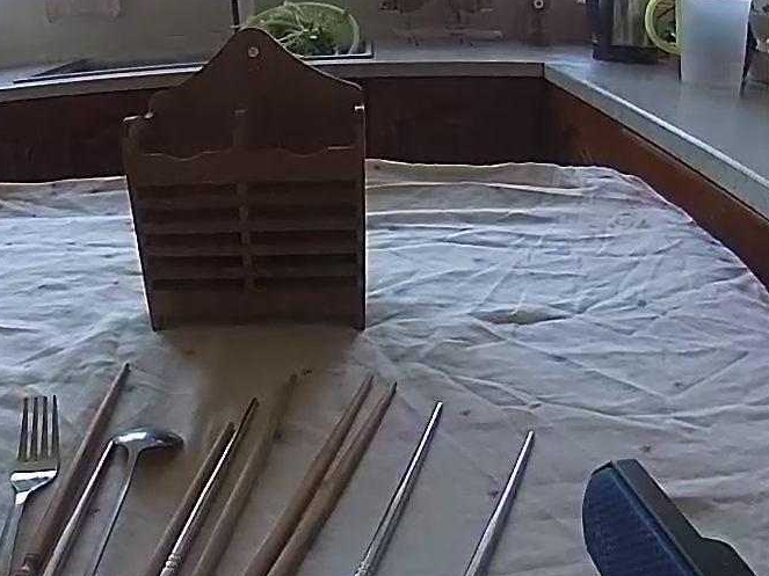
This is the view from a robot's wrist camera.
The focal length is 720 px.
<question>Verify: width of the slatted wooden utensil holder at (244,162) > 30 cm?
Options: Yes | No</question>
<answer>No</answer>
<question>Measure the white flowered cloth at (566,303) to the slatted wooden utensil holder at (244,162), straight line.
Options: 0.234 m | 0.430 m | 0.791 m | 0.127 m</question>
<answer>0.234 m</answer>
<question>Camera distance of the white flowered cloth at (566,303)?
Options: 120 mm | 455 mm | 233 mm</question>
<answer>455 mm</answer>
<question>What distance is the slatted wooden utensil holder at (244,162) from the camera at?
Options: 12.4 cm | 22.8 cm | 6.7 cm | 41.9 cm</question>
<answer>41.9 cm</answer>
